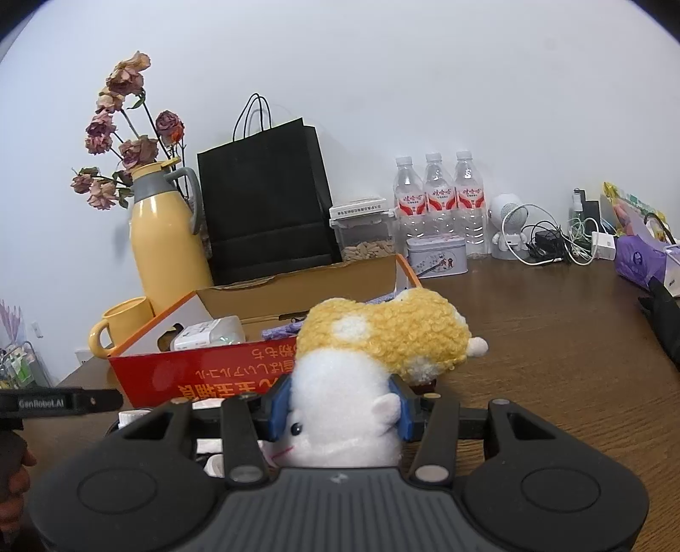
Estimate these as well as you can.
The spot at (153, 313) lies at roughly four hundred ninety-nine millimetres from the camera.
The range from the camera to the spot at (441, 324) is one hundred forty-seven millimetres.
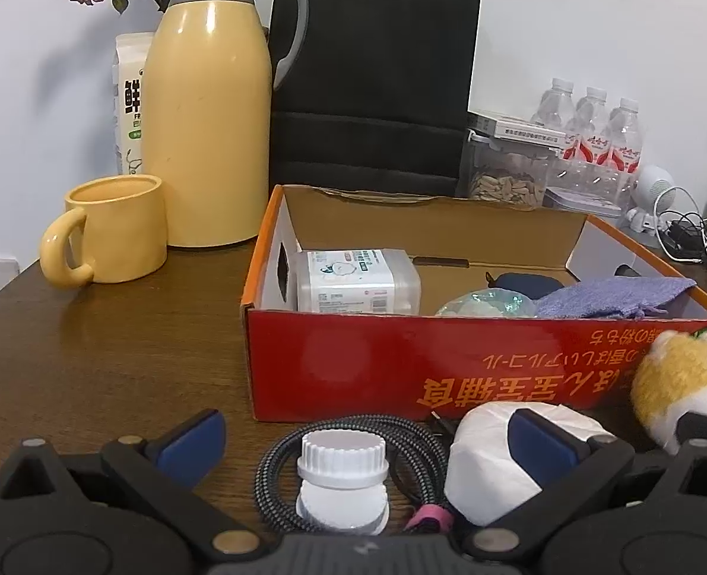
The spot at (99, 300) lies at roughly three hundred twenty-one millimetres from the camera.
The range from the camera to the spot at (283, 400) is two hundred fifteen millimetres.
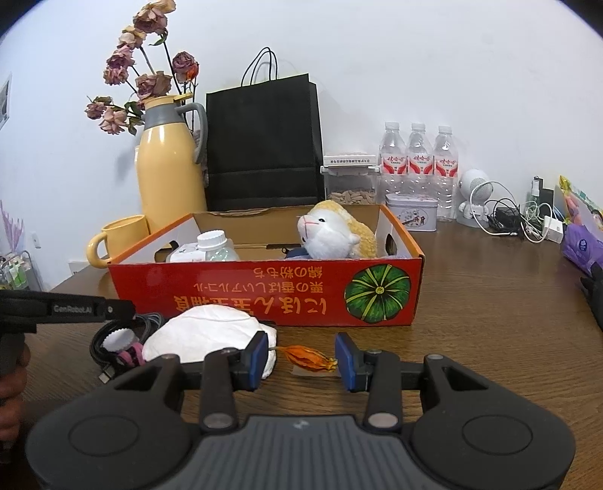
The spot at (60, 261) lies at roughly one thousand fourteen millimetres from the camera.
The range from the camera to the spot at (511, 261) is three hundred sixty-four millimetres.
